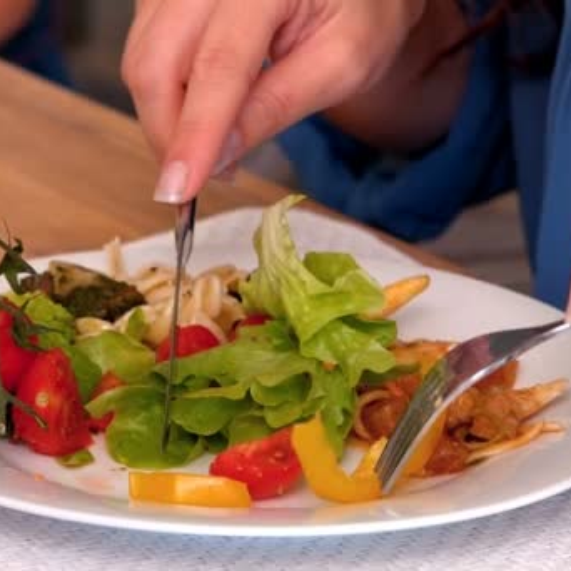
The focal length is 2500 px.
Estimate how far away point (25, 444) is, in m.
0.832
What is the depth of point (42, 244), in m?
1.030
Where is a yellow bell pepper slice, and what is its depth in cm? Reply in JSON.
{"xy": [189, 490], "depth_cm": 77.4}
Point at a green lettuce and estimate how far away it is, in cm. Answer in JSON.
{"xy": [254, 361], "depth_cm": 82.9}
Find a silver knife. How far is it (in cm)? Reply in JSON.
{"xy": [182, 262], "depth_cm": 85.4}
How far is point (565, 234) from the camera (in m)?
1.094
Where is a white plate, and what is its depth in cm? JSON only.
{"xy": [444, 501], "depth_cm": 77.2}
